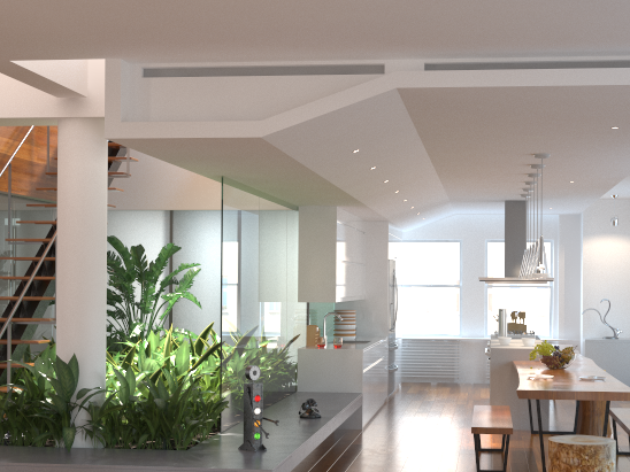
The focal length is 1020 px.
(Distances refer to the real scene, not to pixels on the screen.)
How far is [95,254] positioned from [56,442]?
1.30 m

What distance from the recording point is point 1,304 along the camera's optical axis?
30.9ft

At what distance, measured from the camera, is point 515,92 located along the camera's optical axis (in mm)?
5534

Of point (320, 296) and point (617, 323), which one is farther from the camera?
point (617, 323)

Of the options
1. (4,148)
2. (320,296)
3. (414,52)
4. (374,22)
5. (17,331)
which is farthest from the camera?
(320,296)

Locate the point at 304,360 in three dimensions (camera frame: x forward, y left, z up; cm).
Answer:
(1038, 11, -127)

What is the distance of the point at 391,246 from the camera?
13.2m

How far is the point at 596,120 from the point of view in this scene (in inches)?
252

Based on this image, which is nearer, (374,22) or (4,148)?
(374,22)

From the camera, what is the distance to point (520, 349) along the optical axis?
1023cm

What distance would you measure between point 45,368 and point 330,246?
3.92 meters

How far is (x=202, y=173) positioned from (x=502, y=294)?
8587mm

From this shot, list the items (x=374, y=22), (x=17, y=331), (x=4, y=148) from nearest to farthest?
(x=374, y=22), (x=17, y=331), (x=4, y=148)

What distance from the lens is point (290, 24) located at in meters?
4.91

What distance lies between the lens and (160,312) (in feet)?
37.2

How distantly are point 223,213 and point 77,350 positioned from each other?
1481mm

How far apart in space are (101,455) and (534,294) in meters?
9.75

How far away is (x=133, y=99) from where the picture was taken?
5.86 metres

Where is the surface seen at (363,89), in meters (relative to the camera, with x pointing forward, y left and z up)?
(5.50, -0.26, 0.79)

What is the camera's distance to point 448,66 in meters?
5.60

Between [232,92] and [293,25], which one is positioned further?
[232,92]

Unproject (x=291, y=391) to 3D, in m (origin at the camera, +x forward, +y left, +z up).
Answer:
(10.13, 0.23, -1.55)

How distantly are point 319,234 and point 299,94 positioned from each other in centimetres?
478
